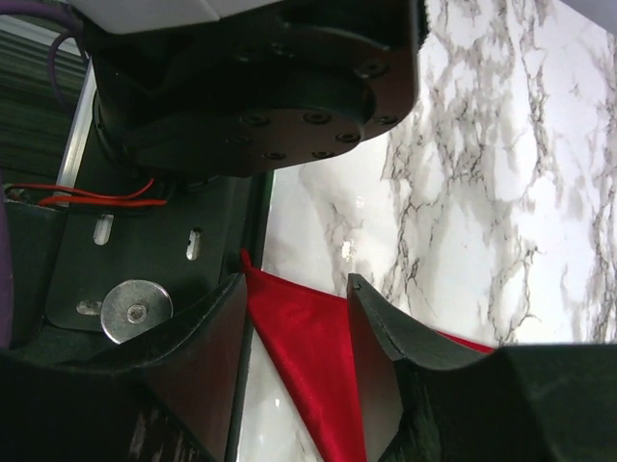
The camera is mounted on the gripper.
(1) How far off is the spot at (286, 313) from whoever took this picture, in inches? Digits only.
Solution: 7.9
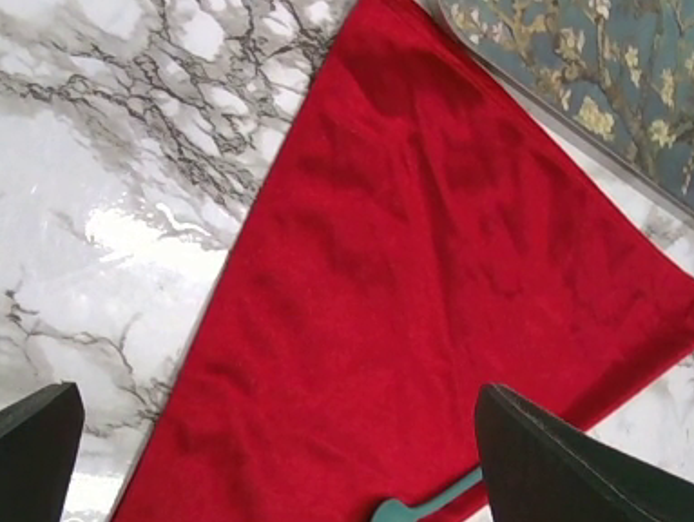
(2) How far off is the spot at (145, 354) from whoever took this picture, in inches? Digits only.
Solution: 12.7
